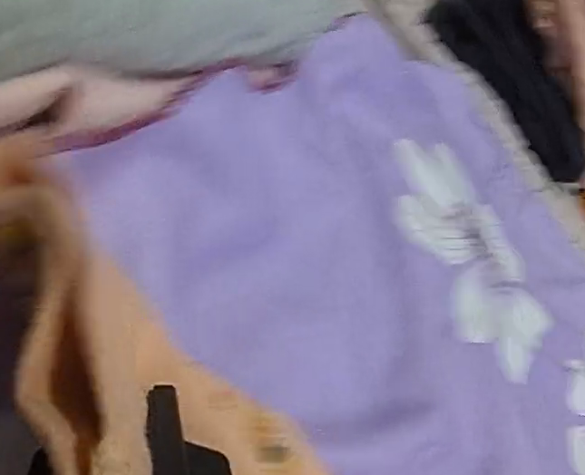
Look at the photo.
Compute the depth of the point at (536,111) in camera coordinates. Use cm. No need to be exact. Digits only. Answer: 62
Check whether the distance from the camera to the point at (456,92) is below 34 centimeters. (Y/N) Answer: N
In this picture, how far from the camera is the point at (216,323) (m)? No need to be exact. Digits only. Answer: 0.18
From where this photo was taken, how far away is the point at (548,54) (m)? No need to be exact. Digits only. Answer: 0.61
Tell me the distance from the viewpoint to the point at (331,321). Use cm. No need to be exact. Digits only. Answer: 23
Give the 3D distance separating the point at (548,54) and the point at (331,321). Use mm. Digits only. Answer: 551
